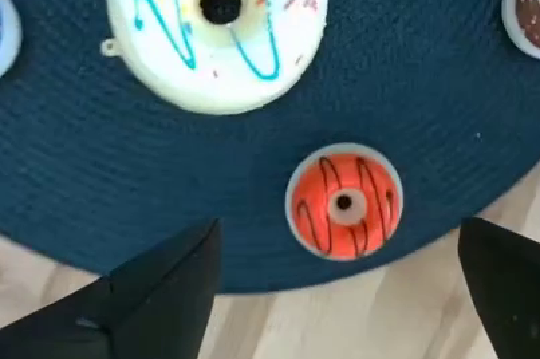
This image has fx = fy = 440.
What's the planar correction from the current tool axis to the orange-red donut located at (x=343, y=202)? Right by 0.4 centimetres, down by 2.2 centimetres
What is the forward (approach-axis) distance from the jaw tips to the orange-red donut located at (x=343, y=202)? Approx. 6.9 centimetres
